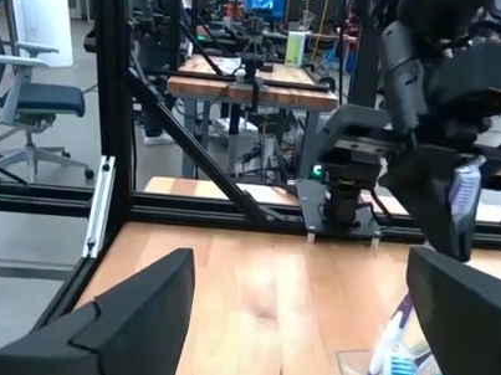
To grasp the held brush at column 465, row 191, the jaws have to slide right.
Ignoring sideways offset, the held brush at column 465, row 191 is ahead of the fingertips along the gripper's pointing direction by 165 millimetres.
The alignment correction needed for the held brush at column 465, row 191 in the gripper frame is 125 millimetres to the right and 38 millimetres down.
